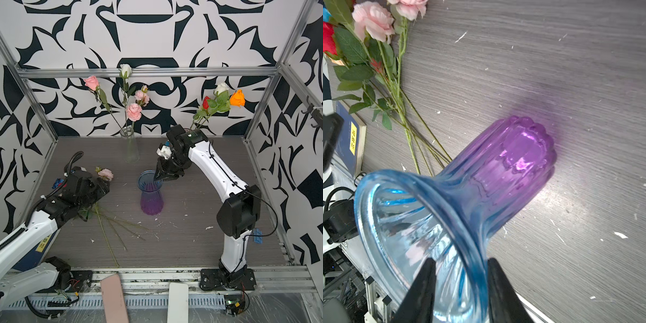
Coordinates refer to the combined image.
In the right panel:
Question: Robot, is the flowers near (372, 20) under 20 cm from your finger tips?
Answer: no

